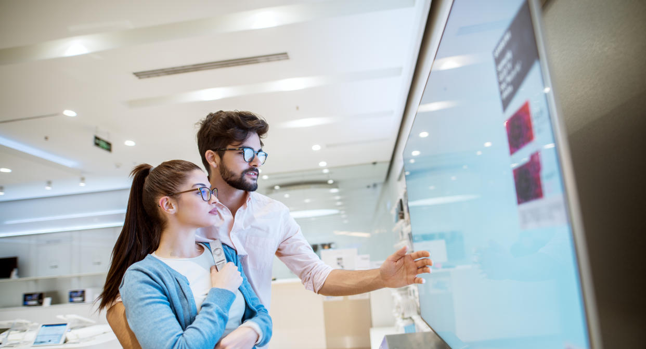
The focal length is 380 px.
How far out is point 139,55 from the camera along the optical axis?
3291 millimetres

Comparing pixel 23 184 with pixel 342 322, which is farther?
pixel 23 184

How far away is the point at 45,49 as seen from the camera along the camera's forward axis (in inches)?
124

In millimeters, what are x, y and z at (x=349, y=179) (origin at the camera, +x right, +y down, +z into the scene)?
(584, 102, 8242)

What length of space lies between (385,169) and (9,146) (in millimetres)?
6269

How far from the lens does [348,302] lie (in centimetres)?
523

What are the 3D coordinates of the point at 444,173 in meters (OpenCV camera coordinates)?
(0.39, 0.00, 1.22)

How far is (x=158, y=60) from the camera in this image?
338cm

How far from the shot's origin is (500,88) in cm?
73

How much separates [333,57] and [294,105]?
112 centimetres

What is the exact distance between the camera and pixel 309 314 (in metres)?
5.28

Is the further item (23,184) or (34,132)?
(23,184)

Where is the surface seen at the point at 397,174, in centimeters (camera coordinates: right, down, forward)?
(126, 0, 643)

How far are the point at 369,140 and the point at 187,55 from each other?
350 cm

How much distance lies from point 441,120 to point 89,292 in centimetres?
789

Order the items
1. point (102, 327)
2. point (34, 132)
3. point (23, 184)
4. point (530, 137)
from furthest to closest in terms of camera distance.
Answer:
point (23, 184) → point (34, 132) → point (102, 327) → point (530, 137)

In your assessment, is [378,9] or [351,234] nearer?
[378,9]

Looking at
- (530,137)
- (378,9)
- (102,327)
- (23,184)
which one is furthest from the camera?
(23,184)

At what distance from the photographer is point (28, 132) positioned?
4816 millimetres

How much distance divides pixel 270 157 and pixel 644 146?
6072 mm

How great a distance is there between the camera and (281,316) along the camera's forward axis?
17.4 feet

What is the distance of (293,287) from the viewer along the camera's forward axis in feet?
17.6

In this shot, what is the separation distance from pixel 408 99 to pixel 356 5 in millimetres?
1923
